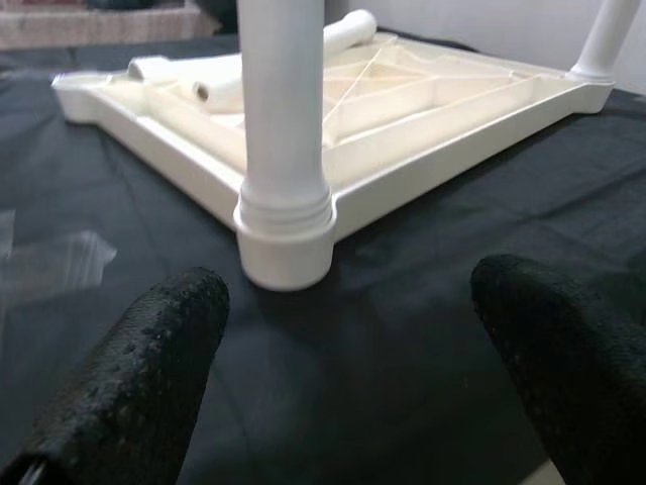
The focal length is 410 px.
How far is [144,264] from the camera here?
0.241m

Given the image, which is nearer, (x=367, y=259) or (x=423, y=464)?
(x=423, y=464)

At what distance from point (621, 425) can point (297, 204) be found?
0.508 ft

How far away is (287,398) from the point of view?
0.174 m

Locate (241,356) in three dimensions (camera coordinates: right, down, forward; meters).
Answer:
(-0.040, 0.054, 0.191)

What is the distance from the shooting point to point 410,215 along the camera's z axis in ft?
0.950

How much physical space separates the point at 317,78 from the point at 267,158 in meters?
0.040

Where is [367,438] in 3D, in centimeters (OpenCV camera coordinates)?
(1.6, 8.0, 16.5)

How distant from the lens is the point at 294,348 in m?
0.196

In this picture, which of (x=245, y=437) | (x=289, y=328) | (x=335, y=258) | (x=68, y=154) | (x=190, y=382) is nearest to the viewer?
(x=190, y=382)

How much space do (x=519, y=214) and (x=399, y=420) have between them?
0.199 meters

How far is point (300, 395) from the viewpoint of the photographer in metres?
0.176

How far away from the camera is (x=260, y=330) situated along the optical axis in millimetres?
203

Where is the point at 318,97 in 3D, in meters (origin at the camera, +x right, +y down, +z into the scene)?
(-0.004, -0.062, 0.178)

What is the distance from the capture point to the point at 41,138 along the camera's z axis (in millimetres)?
387

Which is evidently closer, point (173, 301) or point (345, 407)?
point (173, 301)

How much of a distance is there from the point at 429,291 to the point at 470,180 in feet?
0.469

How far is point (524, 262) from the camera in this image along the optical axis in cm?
8.9

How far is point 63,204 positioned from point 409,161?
24.8 centimetres

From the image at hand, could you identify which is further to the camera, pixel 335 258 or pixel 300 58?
pixel 335 258

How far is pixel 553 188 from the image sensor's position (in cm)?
33.9

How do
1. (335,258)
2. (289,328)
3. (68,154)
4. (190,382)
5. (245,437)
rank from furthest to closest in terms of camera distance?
(68,154) → (335,258) → (289,328) → (245,437) → (190,382)

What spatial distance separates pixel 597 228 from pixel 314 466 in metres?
0.263
